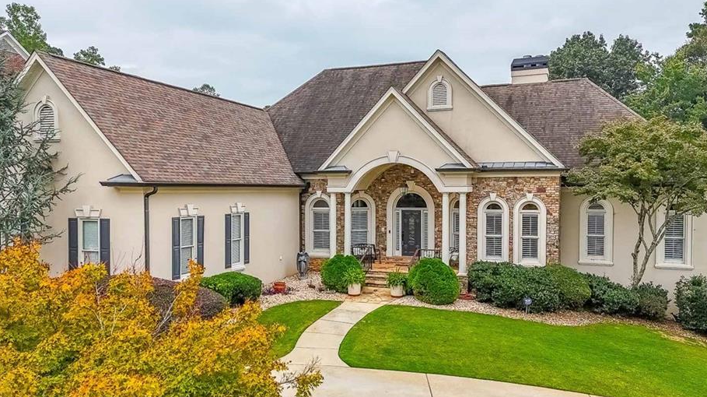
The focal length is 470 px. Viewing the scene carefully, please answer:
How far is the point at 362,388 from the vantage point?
29.4 feet

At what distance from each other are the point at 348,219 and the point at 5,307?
14.2 metres

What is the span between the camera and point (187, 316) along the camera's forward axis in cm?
597

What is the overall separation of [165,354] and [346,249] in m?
14.2

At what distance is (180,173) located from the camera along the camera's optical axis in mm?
14350

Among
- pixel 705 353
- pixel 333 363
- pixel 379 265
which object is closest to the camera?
pixel 333 363

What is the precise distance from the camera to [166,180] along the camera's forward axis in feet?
44.7

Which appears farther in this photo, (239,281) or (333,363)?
(239,281)

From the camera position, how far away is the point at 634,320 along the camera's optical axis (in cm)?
1565

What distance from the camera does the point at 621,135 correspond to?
625 inches

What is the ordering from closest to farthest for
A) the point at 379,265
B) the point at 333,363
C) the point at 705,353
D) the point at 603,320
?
1. the point at 333,363
2. the point at 705,353
3. the point at 603,320
4. the point at 379,265

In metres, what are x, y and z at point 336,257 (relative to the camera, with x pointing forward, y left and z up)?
(17.29, 0.63, -2.18)

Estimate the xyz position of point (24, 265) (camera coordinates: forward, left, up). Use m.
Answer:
(5.69, 4.02, -0.81)

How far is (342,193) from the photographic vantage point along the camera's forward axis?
19.4 m

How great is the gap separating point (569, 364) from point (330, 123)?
1512 cm

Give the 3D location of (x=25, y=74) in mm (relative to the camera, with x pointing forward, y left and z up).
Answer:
(13514, 9437, 3565)

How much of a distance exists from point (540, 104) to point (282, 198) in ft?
39.2

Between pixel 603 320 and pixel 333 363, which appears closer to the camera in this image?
pixel 333 363

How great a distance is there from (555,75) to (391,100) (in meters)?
37.7

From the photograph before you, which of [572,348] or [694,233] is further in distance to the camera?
[694,233]

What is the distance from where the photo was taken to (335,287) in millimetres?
16951

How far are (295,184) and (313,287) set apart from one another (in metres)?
4.53

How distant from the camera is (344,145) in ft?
60.8
